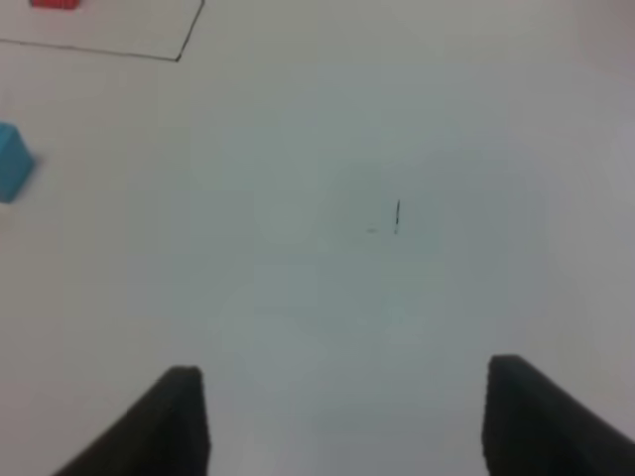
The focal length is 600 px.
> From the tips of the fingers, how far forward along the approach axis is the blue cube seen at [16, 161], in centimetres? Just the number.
33.2
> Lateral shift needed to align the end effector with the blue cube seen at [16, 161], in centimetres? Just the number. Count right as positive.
-22.2
